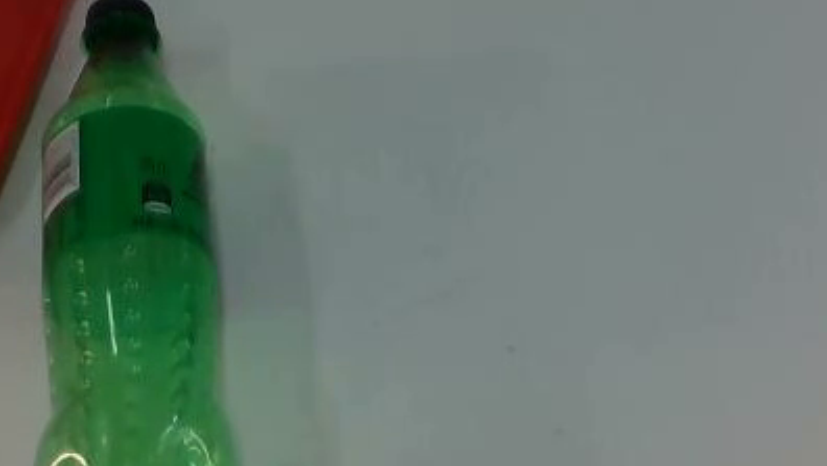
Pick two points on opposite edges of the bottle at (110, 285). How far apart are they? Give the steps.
True size: about 5.7 cm
Opposite edges: (44, 285), (218, 285)
Size in pixels = 218 - 44 = 174 px
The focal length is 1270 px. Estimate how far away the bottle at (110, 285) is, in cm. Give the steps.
Distance = focal length * true size / size in pixels = 1270 * 5.7 / 174 = 41.6 cm
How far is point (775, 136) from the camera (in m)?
0.518
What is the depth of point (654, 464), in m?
0.424
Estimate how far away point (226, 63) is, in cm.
55.3
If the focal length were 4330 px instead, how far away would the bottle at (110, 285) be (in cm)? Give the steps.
Distance = focal length * true size / size in pixels = 4330 * 5.7 / 174 = 141.8 cm
